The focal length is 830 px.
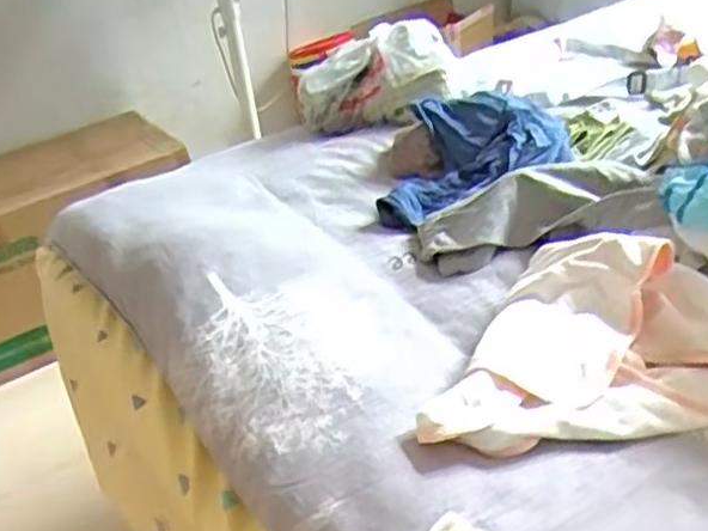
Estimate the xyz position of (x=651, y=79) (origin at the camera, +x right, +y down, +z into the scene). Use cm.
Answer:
(44.4, -27.8, 122.3)

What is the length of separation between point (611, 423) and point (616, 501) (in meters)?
0.08

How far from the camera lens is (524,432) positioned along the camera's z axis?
0.58 metres

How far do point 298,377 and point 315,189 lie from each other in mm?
435

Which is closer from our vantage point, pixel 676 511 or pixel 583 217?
pixel 676 511

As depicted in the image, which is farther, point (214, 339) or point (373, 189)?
point (373, 189)

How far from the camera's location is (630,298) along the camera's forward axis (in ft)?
2.18

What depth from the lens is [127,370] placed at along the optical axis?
0.90 meters

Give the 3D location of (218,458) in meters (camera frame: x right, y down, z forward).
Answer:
(-0.111, 0.159, 0.683)

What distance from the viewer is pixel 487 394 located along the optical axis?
60.9 cm

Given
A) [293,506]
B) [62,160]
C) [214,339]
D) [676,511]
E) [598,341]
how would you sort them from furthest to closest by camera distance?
[62,160]
[214,339]
[598,341]
[293,506]
[676,511]

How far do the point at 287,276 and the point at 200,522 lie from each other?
24.7cm

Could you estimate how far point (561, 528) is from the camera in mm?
513

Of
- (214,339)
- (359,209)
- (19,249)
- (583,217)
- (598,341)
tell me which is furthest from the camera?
(19,249)

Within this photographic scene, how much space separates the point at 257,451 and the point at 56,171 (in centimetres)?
166.6

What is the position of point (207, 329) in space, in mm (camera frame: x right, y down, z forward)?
(-134, 58, 761)

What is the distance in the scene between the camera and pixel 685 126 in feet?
2.89

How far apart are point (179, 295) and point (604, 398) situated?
1.397 feet

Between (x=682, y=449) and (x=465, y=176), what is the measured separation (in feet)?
1.72

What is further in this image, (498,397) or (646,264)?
(646,264)

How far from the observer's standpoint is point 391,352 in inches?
28.22

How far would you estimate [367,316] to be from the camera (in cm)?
74.7

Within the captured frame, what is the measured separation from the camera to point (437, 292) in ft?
2.70
